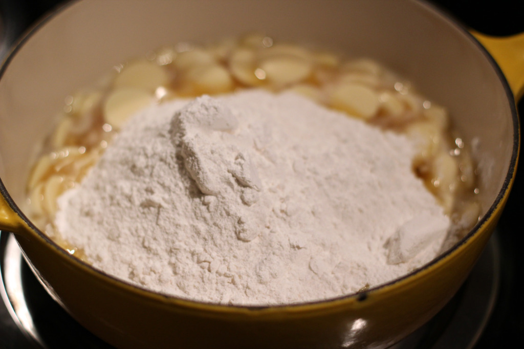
Answer this for the image: the lump of flour closer to the camera than pixel <391, 104>? True or false? true
Please report the distance between the lens and pixel <457, 212>. 36.2 centimeters
Say the depth of pixel <228, 210>. 32.6 centimeters
How far does pixel <342, 270> lie from the point of view of this shot? 32.1 centimeters
I'd like to know the distance between pixel <342, 270> and the lump of flour seen at <252, 203>. 5.0 centimeters
